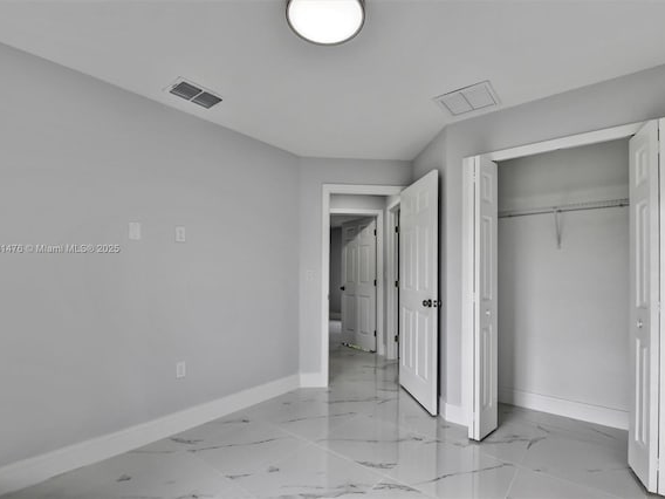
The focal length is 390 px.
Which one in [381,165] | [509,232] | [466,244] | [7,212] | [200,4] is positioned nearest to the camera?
[200,4]

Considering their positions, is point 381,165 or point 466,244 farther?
point 381,165

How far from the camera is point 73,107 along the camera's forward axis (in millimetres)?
2486

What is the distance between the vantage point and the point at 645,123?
7.45 ft

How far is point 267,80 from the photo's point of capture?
2.55 meters

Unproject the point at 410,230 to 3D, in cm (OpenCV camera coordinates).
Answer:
(79, -20, 388)

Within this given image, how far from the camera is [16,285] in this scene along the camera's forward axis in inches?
88.7

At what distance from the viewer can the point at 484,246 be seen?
9.36 feet

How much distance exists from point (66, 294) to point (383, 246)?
408 centimetres

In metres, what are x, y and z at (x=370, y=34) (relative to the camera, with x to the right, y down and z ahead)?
(0.20, -1.12, 2.01)

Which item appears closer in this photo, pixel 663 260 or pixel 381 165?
pixel 663 260

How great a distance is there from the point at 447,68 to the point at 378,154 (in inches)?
68.2

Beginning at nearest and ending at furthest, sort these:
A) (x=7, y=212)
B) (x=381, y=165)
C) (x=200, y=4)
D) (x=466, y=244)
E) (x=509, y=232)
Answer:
(x=200, y=4) < (x=7, y=212) < (x=466, y=244) < (x=509, y=232) < (x=381, y=165)

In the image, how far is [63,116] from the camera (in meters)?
2.45

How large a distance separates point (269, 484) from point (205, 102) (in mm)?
2612

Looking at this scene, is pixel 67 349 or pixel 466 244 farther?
pixel 466 244

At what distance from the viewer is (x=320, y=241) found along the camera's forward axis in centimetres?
421

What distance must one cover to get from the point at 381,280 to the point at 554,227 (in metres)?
2.76

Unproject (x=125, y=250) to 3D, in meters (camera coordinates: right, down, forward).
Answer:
(-1.43, 0.00, 2.74)

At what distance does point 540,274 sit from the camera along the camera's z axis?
3.42m

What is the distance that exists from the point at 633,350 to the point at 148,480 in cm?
304

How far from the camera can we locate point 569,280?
327cm

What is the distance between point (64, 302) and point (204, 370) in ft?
3.93
